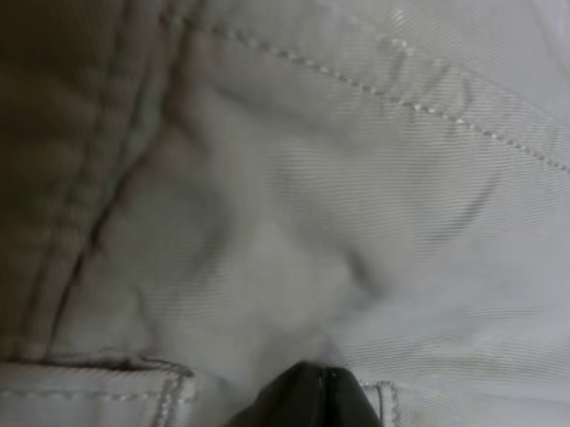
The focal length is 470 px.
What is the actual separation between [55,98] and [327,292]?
0.065m

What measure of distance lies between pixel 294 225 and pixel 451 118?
0.051 m

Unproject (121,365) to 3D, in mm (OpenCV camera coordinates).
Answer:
(-30, 28, 87)

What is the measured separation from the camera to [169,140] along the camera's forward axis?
8.8cm

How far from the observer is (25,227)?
82mm

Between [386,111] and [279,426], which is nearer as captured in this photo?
[279,426]

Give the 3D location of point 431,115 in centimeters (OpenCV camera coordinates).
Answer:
(3.6, -2.4, 11.4)

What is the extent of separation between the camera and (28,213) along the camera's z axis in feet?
0.268

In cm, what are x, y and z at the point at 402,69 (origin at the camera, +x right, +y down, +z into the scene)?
(2.8, -3.4, 10.9)

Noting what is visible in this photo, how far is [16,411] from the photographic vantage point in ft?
0.264

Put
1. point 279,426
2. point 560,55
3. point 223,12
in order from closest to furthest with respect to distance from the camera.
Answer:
point 279,426 → point 223,12 → point 560,55

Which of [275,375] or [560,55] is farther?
[560,55]

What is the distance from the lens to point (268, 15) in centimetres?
9.3

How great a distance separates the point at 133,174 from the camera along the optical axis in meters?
0.086

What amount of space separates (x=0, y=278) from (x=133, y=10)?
0.050m

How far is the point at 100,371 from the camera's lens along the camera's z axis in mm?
85

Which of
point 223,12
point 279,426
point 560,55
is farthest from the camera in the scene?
point 560,55

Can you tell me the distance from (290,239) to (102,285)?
0.037 m

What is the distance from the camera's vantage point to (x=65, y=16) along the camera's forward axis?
0.079 m

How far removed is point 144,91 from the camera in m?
0.085

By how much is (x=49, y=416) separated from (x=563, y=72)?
6.23 inches

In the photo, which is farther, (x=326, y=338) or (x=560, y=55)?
(x=560, y=55)

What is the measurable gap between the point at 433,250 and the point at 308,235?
3.7 centimetres
